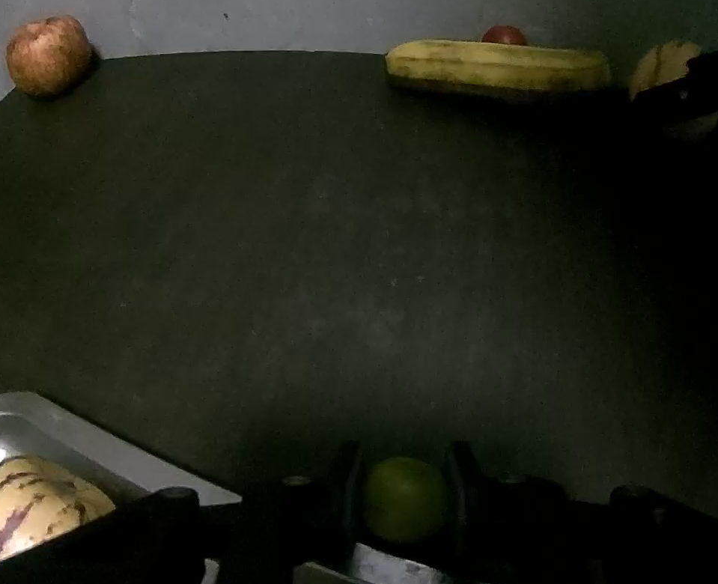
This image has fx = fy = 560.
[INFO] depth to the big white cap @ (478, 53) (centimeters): not in view
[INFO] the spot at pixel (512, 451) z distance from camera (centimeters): 17.4
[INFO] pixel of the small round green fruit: (404, 499)
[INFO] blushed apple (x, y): (49, 53)
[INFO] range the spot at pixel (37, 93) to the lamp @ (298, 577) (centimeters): not in this picture
